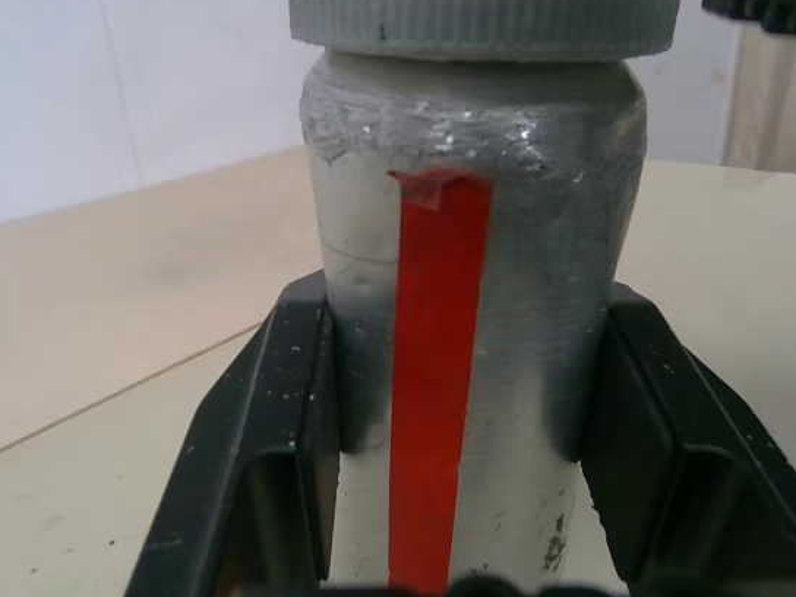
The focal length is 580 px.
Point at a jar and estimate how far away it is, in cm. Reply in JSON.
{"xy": [474, 103], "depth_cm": 5.9}
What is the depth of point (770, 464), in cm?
6.1
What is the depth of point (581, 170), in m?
0.061
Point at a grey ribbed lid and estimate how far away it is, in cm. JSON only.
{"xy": [439, 8], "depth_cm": 5.6}
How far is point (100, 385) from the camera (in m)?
0.283
